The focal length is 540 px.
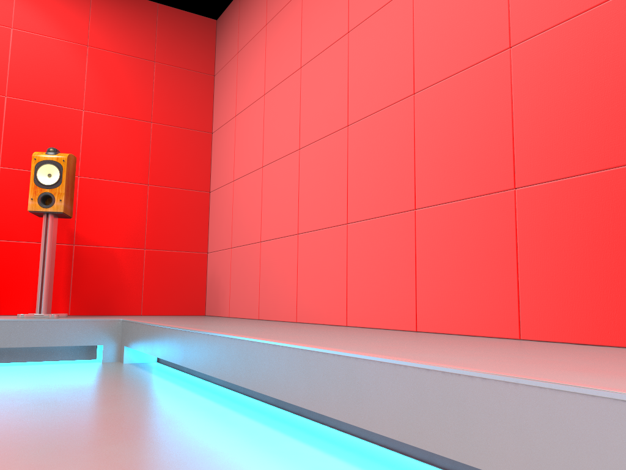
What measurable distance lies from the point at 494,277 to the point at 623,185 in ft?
1.70

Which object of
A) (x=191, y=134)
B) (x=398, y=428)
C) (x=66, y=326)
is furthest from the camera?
(x=191, y=134)

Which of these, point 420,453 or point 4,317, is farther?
point 4,317

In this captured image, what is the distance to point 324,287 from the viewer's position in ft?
9.23

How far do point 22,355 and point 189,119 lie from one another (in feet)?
7.17

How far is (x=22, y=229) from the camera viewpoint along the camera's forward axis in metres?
3.72

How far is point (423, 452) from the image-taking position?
126 centimetres

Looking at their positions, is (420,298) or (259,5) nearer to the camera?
(420,298)

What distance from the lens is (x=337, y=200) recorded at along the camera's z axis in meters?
2.77

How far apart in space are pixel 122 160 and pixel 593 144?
3403 mm

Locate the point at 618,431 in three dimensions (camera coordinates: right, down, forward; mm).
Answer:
(385, 246, 682)

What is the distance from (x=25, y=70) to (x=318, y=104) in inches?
88.9

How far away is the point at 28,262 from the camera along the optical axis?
3721 millimetres

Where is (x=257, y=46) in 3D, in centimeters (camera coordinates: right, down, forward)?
(-39, -132, 382)

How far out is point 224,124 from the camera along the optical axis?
4.29m

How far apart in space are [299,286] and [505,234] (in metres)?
1.44

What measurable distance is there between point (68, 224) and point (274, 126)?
1.67 metres

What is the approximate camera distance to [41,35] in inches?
154

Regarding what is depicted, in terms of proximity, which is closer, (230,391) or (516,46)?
(516,46)

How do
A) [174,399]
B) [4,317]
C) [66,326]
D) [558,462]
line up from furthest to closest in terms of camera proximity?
[4,317], [66,326], [174,399], [558,462]

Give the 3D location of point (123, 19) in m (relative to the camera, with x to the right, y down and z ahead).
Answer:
(-1.48, -1.68, 4.22)

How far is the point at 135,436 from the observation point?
1.45 meters

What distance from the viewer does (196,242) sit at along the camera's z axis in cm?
435
